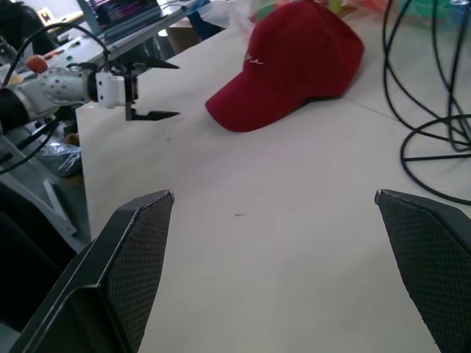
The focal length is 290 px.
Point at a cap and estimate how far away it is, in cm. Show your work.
Pixel: (294, 63)
Edges: (247, 49), (322, 98)
Span in the image = sqrt((322 - 247)^2 + (98 - 49)^2) = 90 px
Physical span ≈ 14.2 cm
Distance from the camera = focal length * physical span / span in the image = 290 * 14.2 / 90 = 45.8 cm
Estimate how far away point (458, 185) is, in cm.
26.8
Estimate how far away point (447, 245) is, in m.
0.07
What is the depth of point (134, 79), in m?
0.48
